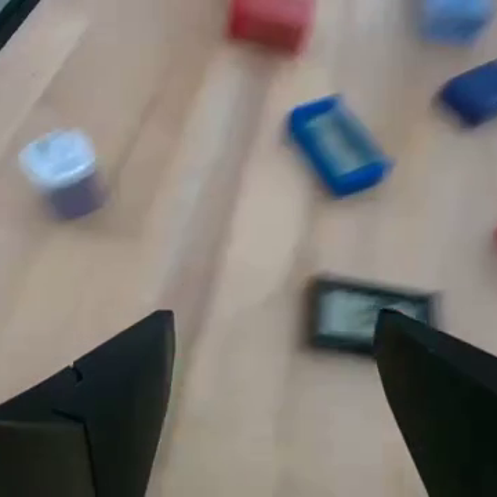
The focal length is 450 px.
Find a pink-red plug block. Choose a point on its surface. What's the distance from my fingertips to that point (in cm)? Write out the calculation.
Where the fingertips would meet: at (273, 326), depth ~ 10.9 cm
Pink-red plug block: at (269, 21), depth ~ 30.3 cm
Forward = object depth - fingertip depth = 30.3 - 10.9 = 19.4 cm
Right of the fingertips ~ 1.7 cm
Down from the fingertips ~ -17.4 cm
Straight-line distance = sqrt(forward**2 + right**2 + down**2) = sqrt(19.4**2 + 1.7**2 + (-17.4)**2) = 26.1 cm
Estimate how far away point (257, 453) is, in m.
0.190
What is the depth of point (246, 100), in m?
0.294
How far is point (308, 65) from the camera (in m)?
0.316
